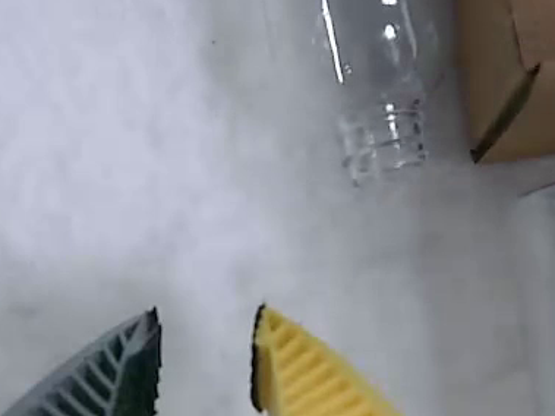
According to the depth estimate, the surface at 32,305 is 18 cm from the camera.
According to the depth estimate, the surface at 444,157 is 18 cm from the camera.
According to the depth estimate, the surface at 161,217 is 19 cm from the camera.
